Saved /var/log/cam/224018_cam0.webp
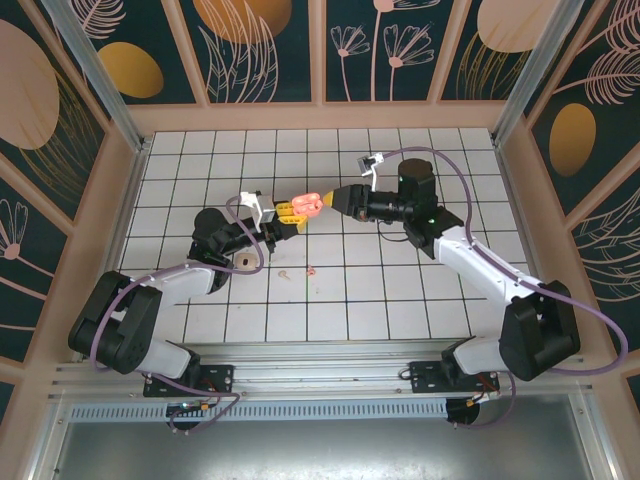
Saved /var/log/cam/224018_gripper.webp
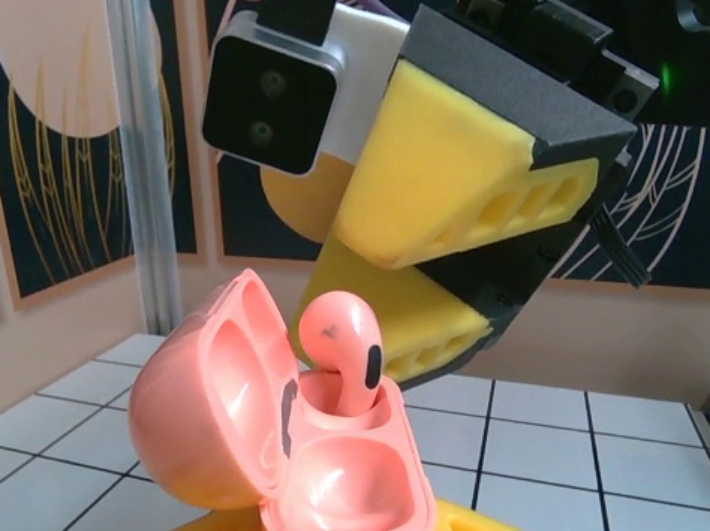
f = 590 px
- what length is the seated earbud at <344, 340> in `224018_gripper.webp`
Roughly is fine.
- 2 cm
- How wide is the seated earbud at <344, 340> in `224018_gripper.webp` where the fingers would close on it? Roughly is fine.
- 1 cm
